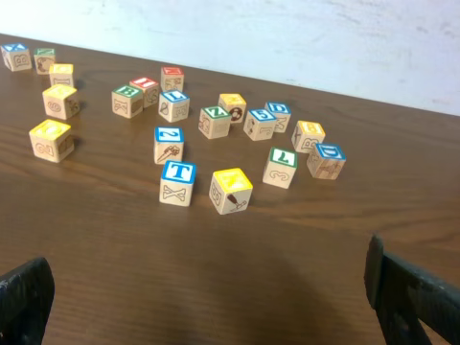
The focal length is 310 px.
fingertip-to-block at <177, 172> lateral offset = 1.1 inches to the left
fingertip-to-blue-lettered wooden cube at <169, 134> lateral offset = 1.6 inches to the left
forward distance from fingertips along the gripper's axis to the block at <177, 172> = 7.4 inches
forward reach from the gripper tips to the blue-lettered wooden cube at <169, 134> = 9.7 inches
